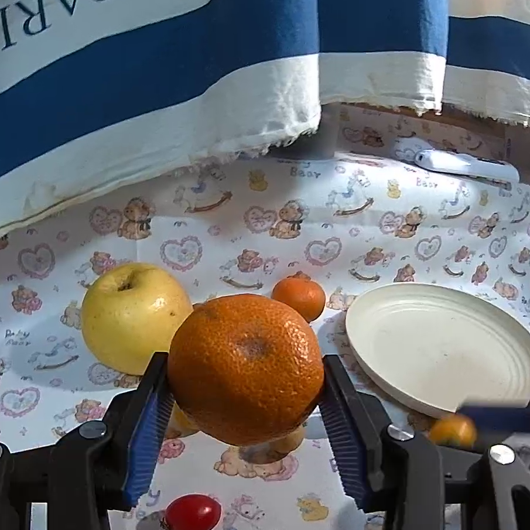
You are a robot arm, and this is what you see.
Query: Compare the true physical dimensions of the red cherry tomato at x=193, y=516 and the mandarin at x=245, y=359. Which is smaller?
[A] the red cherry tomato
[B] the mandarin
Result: A
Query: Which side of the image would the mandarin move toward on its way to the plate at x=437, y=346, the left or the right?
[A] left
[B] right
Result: B
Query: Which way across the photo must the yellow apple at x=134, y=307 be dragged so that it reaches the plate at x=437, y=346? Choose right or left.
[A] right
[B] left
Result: A
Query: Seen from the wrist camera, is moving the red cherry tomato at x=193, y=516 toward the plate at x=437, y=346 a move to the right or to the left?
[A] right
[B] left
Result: A
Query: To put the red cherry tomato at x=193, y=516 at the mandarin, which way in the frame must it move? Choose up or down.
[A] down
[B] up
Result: B
